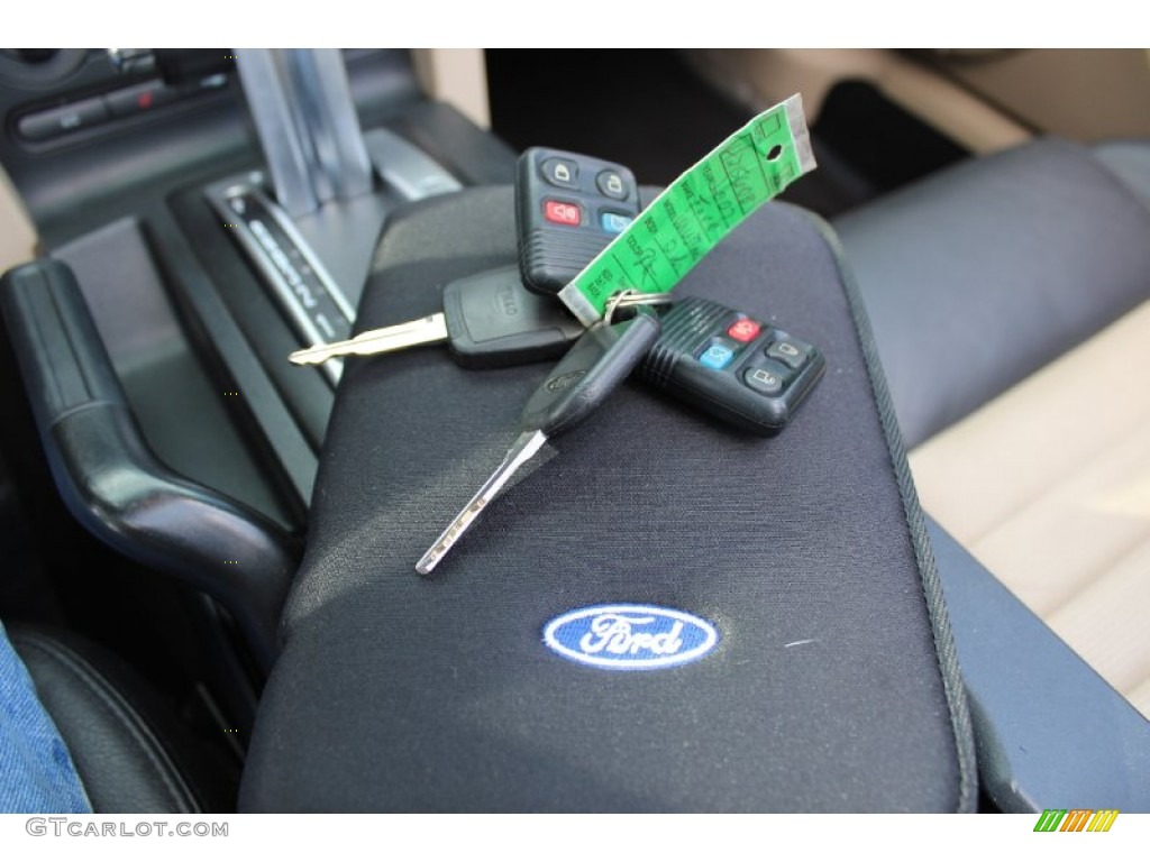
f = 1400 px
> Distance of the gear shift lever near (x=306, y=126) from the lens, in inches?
about 19.9 inches
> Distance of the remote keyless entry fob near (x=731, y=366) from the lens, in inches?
about 13.9 inches
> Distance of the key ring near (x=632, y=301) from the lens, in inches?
about 14.3 inches
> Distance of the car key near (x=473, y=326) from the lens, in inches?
about 14.6 inches
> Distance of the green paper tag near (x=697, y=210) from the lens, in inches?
about 14.3 inches
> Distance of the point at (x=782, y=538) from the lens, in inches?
about 13.1 inches
